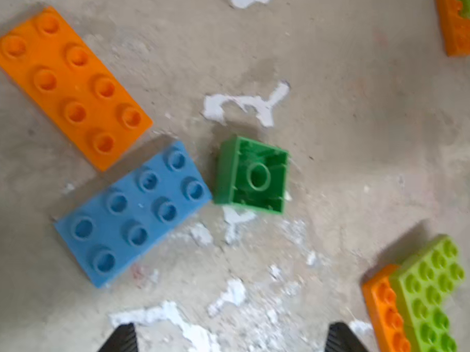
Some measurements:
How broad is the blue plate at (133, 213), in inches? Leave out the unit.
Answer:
1.2
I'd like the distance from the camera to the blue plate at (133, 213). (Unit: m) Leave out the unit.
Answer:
0.152
